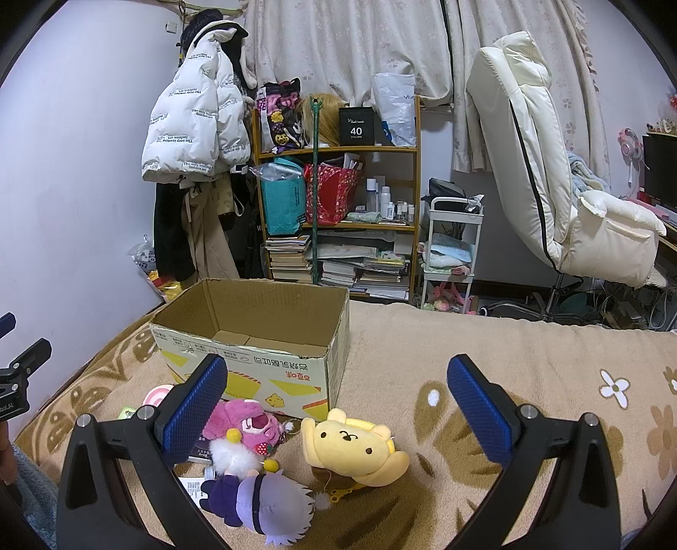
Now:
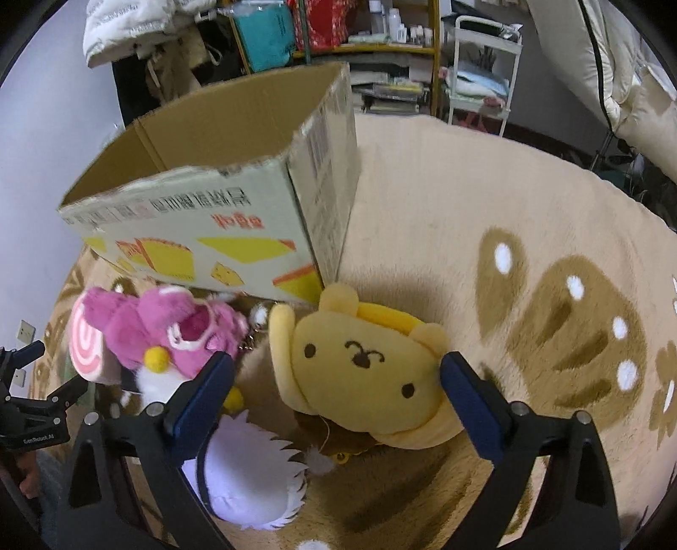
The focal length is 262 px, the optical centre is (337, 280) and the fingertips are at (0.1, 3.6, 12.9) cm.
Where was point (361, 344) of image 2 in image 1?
[347, 432]
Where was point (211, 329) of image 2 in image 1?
[268, 425]
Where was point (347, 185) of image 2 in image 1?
[342, 360]
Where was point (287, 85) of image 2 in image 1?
[314, 294]
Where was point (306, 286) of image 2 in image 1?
[320, 411]
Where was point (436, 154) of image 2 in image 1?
[400, 336]
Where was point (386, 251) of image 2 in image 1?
[362, 397]
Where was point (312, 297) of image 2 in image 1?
[321, 417]
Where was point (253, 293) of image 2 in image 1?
[287, 413]
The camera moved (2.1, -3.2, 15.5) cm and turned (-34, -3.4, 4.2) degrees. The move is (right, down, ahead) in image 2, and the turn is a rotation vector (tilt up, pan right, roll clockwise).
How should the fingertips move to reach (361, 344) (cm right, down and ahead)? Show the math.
Match in image 1: (347, 432)
Lens distortion: too large to triangulate
Depth by eye ≈ 11.3 cm
Right of the camera = (x - centre x) * depth / focal length = (361 - 337) * 11.3 / 262 = 1.0 cm
Down from the camera = (y - centre y) * depth / focal length = (344 - 280) * 11.3 / 262 = 2.8 cm
From the fingertips = (right, down, depth) - fingertips = (1.0, 2.8, 11.3) - (0.1, 3.6, 12.9) = (0.9, -0.8, -1.6) cm
Between the fingers? maybe
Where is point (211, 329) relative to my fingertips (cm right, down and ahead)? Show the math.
Match in image 1: (268, 425)
Lens distortion: noticeable, but triangulation still works here
Corrected for the turn = (268, 425) rotated by (34, 3.4, -4.2) degrees = (296, 260)
Disparity in x = 296 - 211 = 85 px
Pixels from centre = 296 - 337 = -41 px
Depth = (focal length * move right - pixels from centre * move ahead) / disparity = (262 * 2.1 - (-41) * 15.5) / 85 = (550.2 - (-635.5)) / 85 = 1185.7 / 85 = 13.9 cm
Right of the camera ≈ -7.3 cm
Down from the camera ≈ 2.9 cm
From the fingertips = (right, down, depth) - fingertips = (-7.3, 2.9, 13.9) - (0.1, 3.6, 12.9) = (-7.4, -0.7, 1.0) cm
Between the fingers? no
